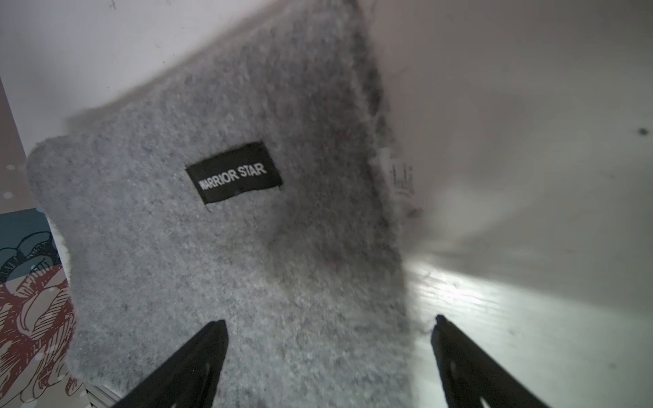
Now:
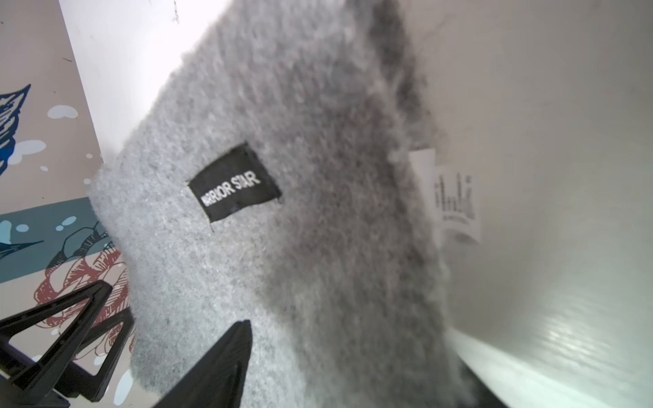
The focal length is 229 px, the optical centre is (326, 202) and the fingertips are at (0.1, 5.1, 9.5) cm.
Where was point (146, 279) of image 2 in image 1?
[101, 265]
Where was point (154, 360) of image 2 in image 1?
[103, 351]
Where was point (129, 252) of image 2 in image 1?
[79, 236]
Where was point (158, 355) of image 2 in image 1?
[108, 344]
